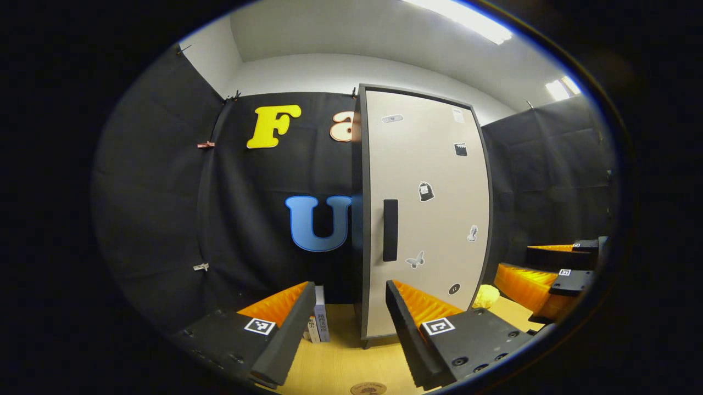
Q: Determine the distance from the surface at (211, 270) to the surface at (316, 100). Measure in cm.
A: 127
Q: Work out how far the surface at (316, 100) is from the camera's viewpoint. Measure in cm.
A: 89
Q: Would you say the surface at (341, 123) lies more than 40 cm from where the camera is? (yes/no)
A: Yes
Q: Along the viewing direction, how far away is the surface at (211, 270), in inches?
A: 26
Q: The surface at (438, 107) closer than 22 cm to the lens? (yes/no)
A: No
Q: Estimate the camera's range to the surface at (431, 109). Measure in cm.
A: 40
